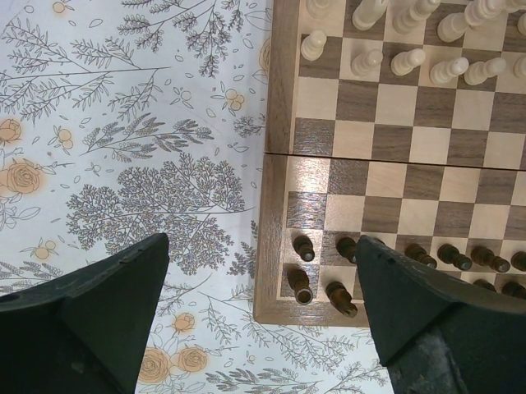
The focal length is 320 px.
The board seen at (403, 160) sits 159 millimetres from the gripper's fingertips.
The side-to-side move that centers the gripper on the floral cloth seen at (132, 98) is 107 millimetres to the left.
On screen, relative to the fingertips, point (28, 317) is lower.
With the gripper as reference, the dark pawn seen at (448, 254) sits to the right.
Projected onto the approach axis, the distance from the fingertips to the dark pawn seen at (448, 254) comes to 53 millimetres.
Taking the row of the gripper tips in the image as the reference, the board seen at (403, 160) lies above it.
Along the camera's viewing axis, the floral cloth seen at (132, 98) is 261 millimetres out.
